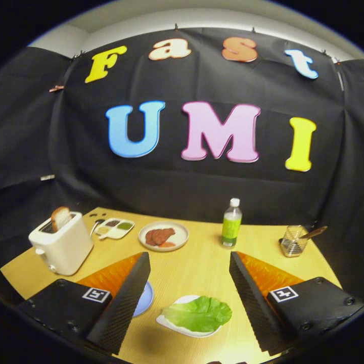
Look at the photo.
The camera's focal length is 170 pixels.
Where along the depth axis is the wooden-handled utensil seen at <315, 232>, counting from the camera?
405 millimetres.

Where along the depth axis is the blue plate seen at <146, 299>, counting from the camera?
316 millimetres.

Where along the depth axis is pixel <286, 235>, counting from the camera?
490 millimetres.

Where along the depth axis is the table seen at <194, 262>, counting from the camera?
484 millimetres.

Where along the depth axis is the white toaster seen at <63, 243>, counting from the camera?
355 millimetres.

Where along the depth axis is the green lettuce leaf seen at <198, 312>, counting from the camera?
259 millimetres.

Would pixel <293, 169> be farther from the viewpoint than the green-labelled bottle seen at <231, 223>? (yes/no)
Yes.

